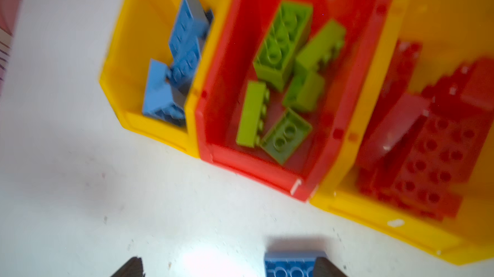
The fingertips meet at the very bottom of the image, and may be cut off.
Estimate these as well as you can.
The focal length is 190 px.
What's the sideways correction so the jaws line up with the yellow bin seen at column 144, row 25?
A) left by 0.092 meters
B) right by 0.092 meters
A)
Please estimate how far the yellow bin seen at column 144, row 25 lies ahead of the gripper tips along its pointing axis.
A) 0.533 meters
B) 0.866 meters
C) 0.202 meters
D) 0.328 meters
C)
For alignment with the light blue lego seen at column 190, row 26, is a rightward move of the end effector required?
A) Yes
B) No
B)
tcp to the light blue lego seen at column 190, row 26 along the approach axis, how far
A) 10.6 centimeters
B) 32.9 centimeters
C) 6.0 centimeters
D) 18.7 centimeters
D)
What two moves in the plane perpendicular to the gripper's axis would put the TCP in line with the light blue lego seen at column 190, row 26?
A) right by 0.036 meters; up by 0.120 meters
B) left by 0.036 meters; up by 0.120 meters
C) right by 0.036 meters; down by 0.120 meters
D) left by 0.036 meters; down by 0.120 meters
B)
